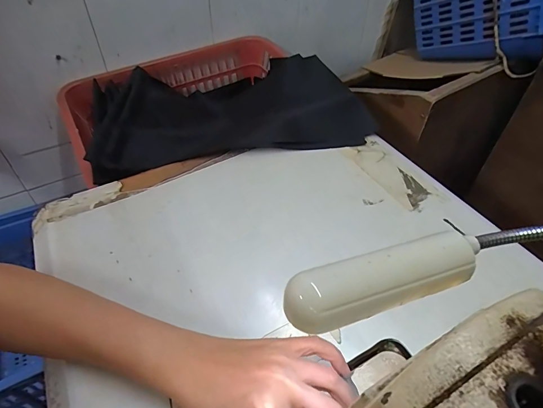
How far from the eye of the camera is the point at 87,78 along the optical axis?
26.95 inches

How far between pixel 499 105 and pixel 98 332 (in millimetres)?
1021

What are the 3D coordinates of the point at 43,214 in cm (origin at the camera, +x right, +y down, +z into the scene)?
(-28.6, 1.4, 42.3)

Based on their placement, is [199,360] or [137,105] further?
[137,105]

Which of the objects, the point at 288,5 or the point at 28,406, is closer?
the point at 28,406

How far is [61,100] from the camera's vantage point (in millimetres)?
697

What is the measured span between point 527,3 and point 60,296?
3.194ft

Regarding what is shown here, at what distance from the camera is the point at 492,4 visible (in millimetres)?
755

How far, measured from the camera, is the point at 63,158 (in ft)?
2.538

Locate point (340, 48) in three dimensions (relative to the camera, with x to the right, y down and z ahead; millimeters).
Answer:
(228, -512, 1113)

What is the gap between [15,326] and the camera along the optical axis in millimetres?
272

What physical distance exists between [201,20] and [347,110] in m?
0.608

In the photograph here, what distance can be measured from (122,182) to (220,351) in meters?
0.292

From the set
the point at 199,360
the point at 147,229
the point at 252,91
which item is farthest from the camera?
the point at 252,91

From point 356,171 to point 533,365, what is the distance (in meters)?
0.395

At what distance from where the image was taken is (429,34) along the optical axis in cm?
93.3

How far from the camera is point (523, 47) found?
77.1 centimetres

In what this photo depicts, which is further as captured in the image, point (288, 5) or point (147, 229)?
point (288, 5)

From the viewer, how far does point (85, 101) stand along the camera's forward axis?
0.719 meters

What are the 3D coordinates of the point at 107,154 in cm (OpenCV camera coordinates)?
(-23.8, -7.1, 48.8)

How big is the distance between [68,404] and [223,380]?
14.9cm

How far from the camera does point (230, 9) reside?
82.3cm

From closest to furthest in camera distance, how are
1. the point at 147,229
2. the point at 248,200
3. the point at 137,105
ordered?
the point at 147,229 < the point at 248,200 < the point at 137,105
